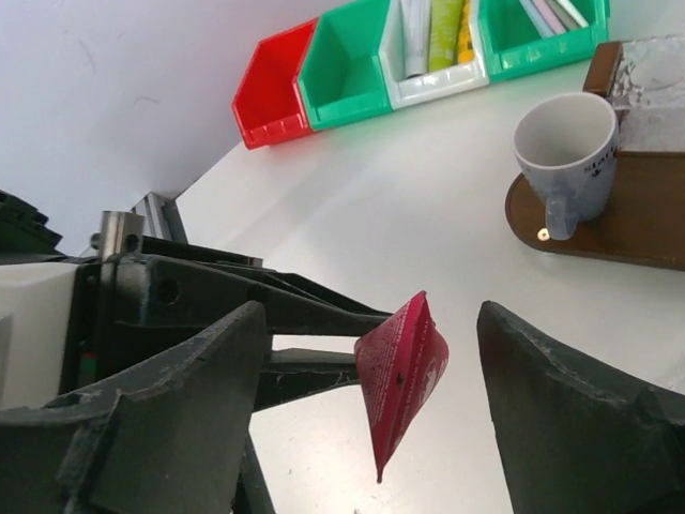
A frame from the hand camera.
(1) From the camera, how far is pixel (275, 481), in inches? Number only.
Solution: 16.7
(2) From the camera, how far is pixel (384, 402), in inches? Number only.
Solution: 4.4
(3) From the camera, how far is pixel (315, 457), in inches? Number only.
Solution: 16.3
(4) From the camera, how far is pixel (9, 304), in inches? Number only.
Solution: 4.7
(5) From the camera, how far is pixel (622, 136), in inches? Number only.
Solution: 14.3
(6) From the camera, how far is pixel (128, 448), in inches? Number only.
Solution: 2.6
